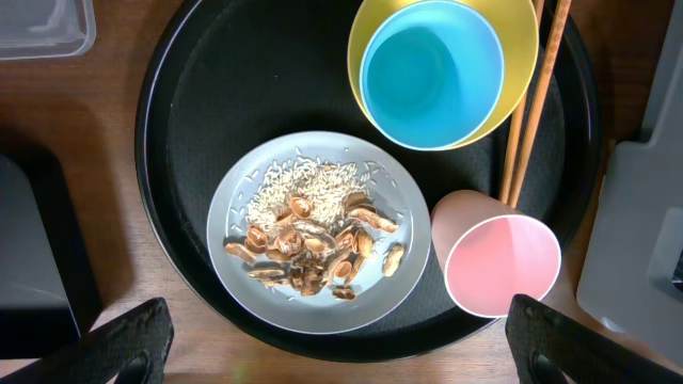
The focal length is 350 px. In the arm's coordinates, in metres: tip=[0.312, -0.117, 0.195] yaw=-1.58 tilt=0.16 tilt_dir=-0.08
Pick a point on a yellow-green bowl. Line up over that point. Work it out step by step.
Yellow-green bowl: at (515, 38)
Where the gripper would land: (339, 163)
Gap right in the image ≈ 0.112 m
Gap up in the image ≈ 0.091 m
Image right, in the arm's axes = (cos(yaw), sin(yaw)) = (cos(-1.58), sin(-1.58)) = (-0.009, -1.000)
Image up, in the arm's axes = (-sin(yaw), cos(yaw)) = (1.000, -0.009)
Move = gap right · image right + gap up · image up = 0.112 · (-0.009, -1.000) + 0.091 · (1.000, -0.009) = (0.090, -0.113) m
Goal = tip + move = (0.312, -0.117) + (0.090, -0.113) = (0.402, -0.230) m
Length of the move = √(0.090² + (-0.113)²) = 0.144 m
Lined up before moving (within 0.02 m)? 0.144 ≥ 0.02, so no
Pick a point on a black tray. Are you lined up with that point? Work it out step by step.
Black tray: at (245, 84)
Where the gripper would land: (339, 163)
Gap right in the image ≈ -0.074 m
Gap up in the image ≈ 0.060 m
Image right, in the arm's axes = (cos(yaw), sin(yaw)) = (cos(-1.58), sin(-1.58)) = (-0.009, -1.000)
Image up, in the arm's axes = (-sin(yaw), cos(yaw)) = (1.000, -0.009)
Move = gap right · image right + gap up · image up = -0.074 · (-0.009, -1.000) + 0.060 · (1.000, -0.009) = (0.061, 0.073) m
Goal = tip + move = (0.312, -0.117) + (0.061, 0.073) = (0.373, -0.044) m
Length of the move = √(0.061² + 0.073²) = 0.095 m
Lined up (within 0.02 m)? 0.095 ≥ 0.02, so no
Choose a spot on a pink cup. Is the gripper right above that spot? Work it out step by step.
Pink cup: at (496, 246)
Where the gripper would land: (339, 163)
Gap right in the image ≈ 0.120 m
Gap up in the image ≈ -0.055 m
Image right, in the arm's axes = (cos(yaw), sin(yaw)) = (cos(-1.58), sin(-1.58)) = (-0.009, -1.000)
Image up, in the arm's axes = (-sin(yaw), cos(yaw)) = (1.000, -0.009)
Move = gap right · image right + gap up · image up = 0.120 · (-0.009, -1.000) + (-0.055) · (1.000, -0.009) = (-0.056, -0.120) m
Goal = tip + move = (0.312, -0.117) + (-0.056, -0.120) = (0.256, -0.237) m
Length of the move = √((-0.056)² + (-0.120)²) = 0.132 m
Lined up (within 0.02 m)? 0.132 ≥ 0.02, so no
